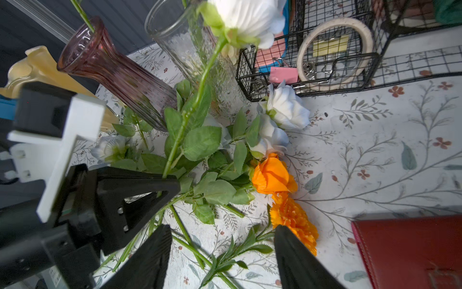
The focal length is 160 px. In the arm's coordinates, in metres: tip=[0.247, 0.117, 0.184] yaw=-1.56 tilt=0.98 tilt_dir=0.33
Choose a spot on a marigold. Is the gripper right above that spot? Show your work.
Marigold: pixel (287, 214)
Spot straight below the gripper: (275, 228)
Offset right in the image ≈ 0.024 m
Offset up in the image ≈ 0.016 m
Image right, in the arm's axes = (cos(yaw), sin(yaw)) = (cos(-1.56), sin(-1.56)) = (0.011, -1.000)
Image up, in the arm's axes = (-sin(yaw), cos(yaw)) = (1.000, 0.011)
Move = offset right × image right + offset up × image up = 0.024 × (0.011, -1.000) + 0.016 × (1.000, 0.011) = (0.016, -0.024) m
New position = tip + move = (0.247, 0.117) + (0.016, -0.024) = (0.263, 0.093) m
Distance to move = √(0.016² + (-0.024)²) = 0.029 m
Lined up (within 0.02 m)? 0.029 ≥ 0.02, so no
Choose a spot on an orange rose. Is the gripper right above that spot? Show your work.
Orange rose: pixel (272, 179)
Spot straight below the gripper: (275, 228)
Offset right in the image ≈ 0.011 m
Offset up in the image ≈ 0.056 m
Image right, in the arm's axes = (cos(yaw), sin(yaw)) = (cos(-1.56), sin(-1.56)) = (0.011, -1.000)
Image up, in the arm's axes = (-sin(yaw), cos(yaw)) = (1.000, 0.011)
Move = offset right × image right + offset up × image up = 0.011 × (0.011, -1.000) + 0.056 × (1.000, 0.011) = (0.056, -0.010) m
New position = tip + move = (0.247, 0.117) + (0.056, -0.010) = (0.303, 0.107) m
Distance to move = √(0.056² + (-0.010)²) = 0.057 m
Lined up (within 0.02 m)? 0.057 ≥ 0.02, so no
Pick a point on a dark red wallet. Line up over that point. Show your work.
Dark red wallet: pixel (411, 250)
Spot straight below the gripper: (275, 228)
Offset right in the image ≈ 0.134 m
Offset up in the image ≈ -0.015 m
Image right, in the arm's axes = (cos(yaw), sin(yaw)) = (cos(-1.56), sin(-1.56)) = (0.011, -1.000)
Image up, in the arm's axes = (-sin(yaw), cos(yaw)) = (1.000, 0.011)
Move = offset right × image right + offset up × image up = 0.134 × (0.011, -1.000) + (-0.015) × (1.000, 0.011) = (-0.014, -0.134) m
New position = tip + move = (0.247, 0.117) + (-0.014, -0.134) = (0.233, -0.017) m
Distance to move = √((-0.014)² + (-0.134)²) = 0.135 m
Lined up before moving (within 0.02 m)? 0.135 ≥ 0.02, so no
